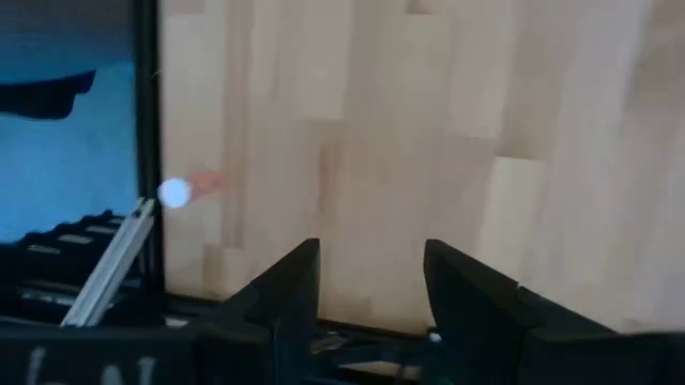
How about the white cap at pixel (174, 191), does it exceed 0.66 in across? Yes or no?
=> Yes.
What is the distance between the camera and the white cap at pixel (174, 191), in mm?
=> Maybe 301 mm.
